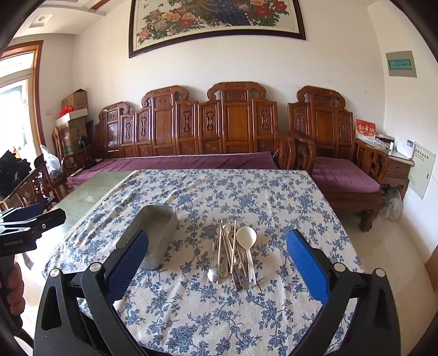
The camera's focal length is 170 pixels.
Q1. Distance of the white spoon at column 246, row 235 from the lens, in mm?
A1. About 437 millimeters from the camera.

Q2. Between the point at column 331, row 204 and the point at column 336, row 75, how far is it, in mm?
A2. It's about 1251 millimeters.

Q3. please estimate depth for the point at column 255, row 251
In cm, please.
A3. Around 40.6 centimeters.

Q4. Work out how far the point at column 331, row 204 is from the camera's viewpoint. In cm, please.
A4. Looks like 88.1 centimeters.

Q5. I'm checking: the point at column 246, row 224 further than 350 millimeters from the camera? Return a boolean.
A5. true

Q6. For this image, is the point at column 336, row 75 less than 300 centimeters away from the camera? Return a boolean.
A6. true

